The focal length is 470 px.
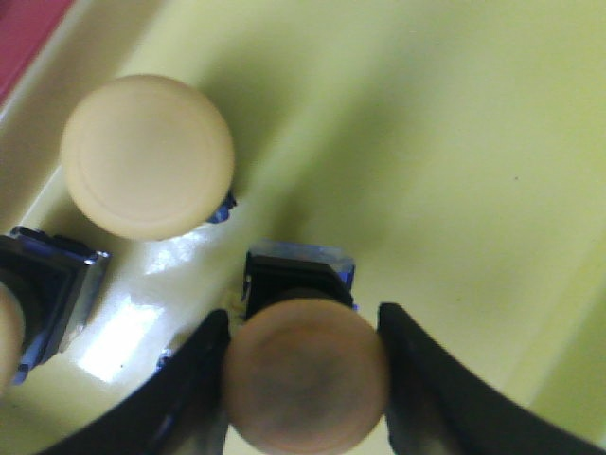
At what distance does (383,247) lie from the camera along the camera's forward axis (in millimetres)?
194

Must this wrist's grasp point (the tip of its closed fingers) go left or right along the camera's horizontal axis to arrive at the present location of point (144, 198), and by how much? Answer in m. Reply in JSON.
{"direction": "left", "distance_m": 0.039}

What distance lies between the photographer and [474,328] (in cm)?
20.0

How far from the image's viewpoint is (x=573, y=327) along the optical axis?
0.674ft

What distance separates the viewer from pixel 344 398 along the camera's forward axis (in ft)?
0.302

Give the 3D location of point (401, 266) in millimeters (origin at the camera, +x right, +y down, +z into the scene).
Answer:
(43, 21, 195)

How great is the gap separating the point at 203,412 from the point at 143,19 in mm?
150

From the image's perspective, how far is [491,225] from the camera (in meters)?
0.199

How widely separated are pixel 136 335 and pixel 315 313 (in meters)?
0.114

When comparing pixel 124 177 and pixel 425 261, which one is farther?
pixel 425 261

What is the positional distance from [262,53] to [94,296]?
11.3 cm

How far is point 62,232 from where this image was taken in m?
0.179

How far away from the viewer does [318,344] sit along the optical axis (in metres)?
0.092

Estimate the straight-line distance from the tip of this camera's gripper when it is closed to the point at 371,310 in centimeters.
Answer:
8.3

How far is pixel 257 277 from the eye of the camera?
4.76 inches

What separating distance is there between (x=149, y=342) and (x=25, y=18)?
12.0 centimetres

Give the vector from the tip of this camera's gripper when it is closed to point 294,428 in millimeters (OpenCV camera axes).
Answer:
(-4, 9, -26)

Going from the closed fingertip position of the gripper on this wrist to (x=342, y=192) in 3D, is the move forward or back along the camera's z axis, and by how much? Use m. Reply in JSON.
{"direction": "forward", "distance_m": 0.075}

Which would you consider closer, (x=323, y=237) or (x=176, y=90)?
(x=176, y=90)

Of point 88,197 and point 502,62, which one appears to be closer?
point 88,197

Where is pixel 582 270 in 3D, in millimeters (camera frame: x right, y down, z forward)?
(123, 24, 205)

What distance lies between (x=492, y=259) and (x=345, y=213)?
0.067 metres

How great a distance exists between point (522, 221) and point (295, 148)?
0.102 metres

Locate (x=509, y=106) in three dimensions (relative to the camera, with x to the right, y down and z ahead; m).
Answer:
(0.088, -0.046, 0.197)

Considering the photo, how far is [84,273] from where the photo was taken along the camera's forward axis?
0.154 m
